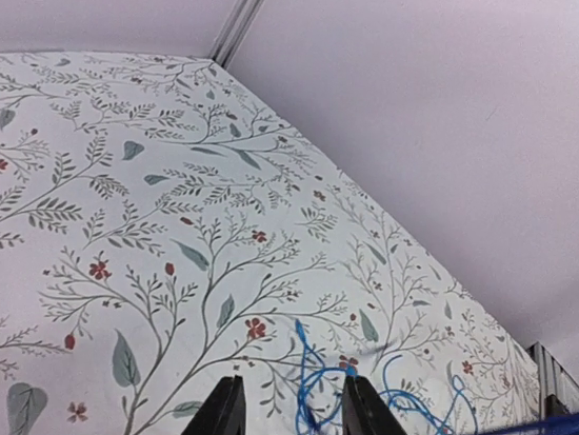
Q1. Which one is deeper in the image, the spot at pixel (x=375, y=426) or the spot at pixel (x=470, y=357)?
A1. the spot at pixel (x=470, y=357)

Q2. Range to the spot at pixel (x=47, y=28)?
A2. 32.7 cm

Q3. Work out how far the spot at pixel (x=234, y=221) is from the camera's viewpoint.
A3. 29.5 cm

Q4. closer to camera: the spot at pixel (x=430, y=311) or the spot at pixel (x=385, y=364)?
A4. the spot at pixel (x=385, y=364)

